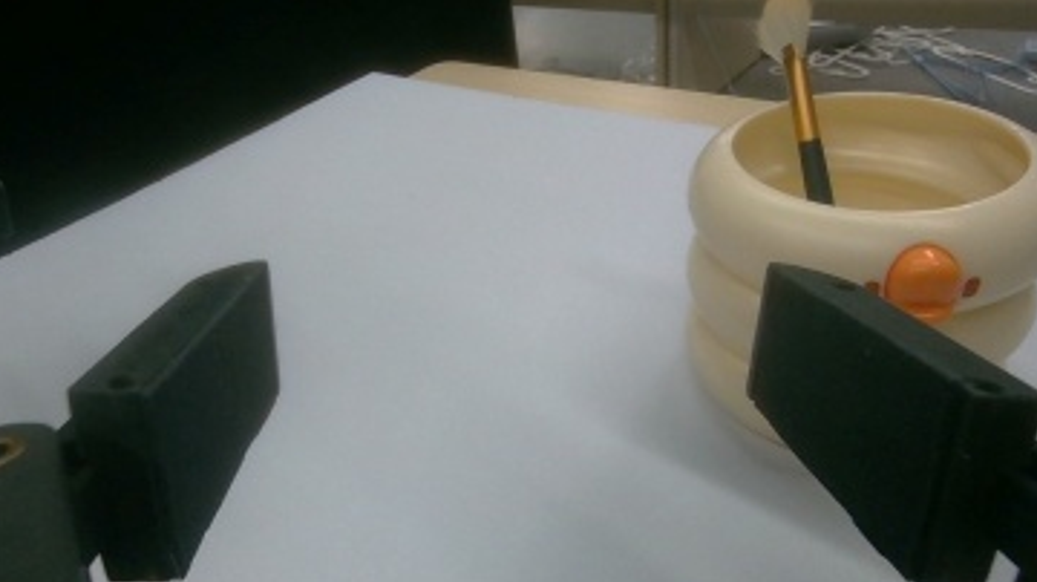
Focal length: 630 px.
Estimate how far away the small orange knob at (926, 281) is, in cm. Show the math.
True size ≈ 2.0 cm
Endpoints: (891, 264), (960, 298)
Size in pixels = √((960 - 891)² + (298 - 264)²) = 77 px
Distance from the camera = focal length · true size / size in pixels = 630 · 2.0 / 77 = 16.4 cm
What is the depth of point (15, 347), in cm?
37.1
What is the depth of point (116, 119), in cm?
92.9
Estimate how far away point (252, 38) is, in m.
1.095
